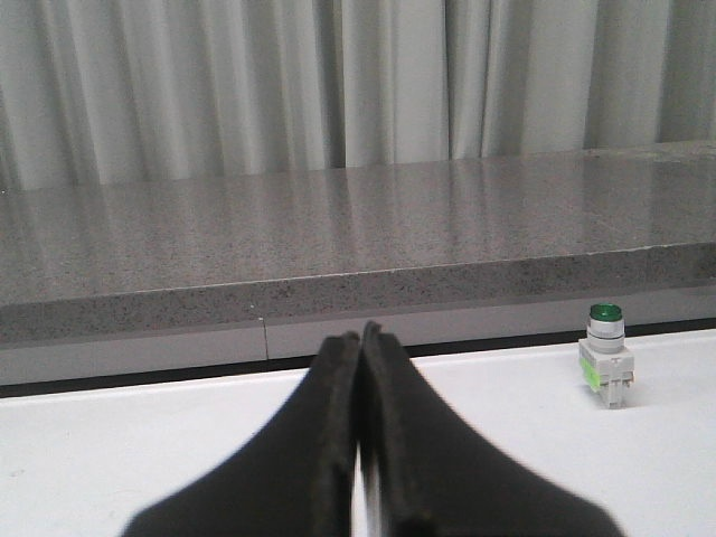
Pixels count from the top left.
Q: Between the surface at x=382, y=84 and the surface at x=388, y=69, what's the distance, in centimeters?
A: 3.5
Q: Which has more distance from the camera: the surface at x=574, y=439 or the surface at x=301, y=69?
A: surface at x=301, y=69
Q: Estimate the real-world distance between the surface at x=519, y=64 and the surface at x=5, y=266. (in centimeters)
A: 99.0
